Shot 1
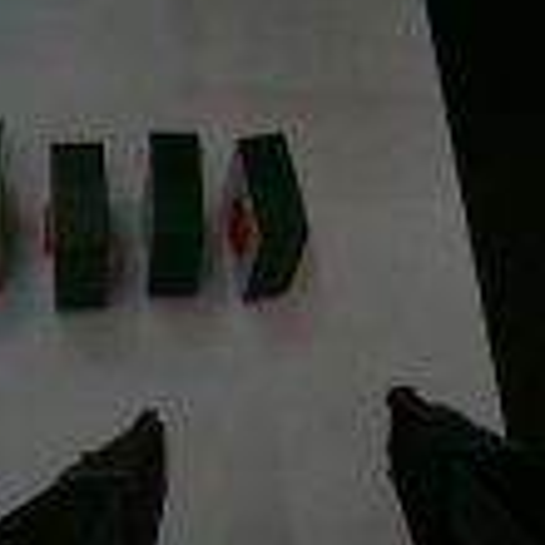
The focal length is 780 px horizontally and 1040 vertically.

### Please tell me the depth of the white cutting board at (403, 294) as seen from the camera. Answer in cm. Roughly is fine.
The camera is 33 centimetres from the white cutting board at (403, 294).

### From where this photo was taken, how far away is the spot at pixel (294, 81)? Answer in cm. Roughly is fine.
Maybe 36 centimetres.

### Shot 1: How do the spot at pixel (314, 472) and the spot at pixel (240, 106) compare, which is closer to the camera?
The spot at pixel (314, 472), I think.

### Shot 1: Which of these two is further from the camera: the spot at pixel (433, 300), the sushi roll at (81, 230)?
The spot at pixel (433, 300) sits farther back.

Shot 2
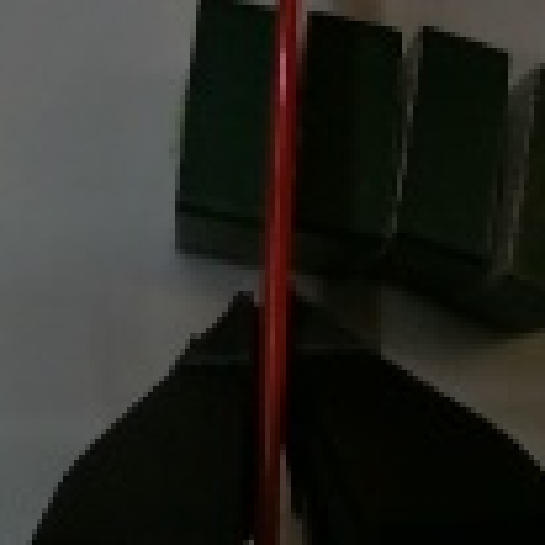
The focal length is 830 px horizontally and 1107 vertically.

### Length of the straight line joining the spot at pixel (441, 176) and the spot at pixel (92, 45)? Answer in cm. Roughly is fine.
Looks like 9 centimetres.

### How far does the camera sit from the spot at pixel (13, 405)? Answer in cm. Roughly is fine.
I'd say 19 centimetres.

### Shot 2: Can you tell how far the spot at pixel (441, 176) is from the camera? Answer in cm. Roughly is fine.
It's roughly 16 centimetres from the lens.

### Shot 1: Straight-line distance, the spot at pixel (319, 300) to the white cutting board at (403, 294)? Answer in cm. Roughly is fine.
That's roughly 4 centimetres.

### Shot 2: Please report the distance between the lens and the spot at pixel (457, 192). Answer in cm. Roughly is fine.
Somewhere near 16 centimetres.

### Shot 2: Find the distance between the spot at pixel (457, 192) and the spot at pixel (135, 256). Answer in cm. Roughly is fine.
Straight line: 8 centimetres.

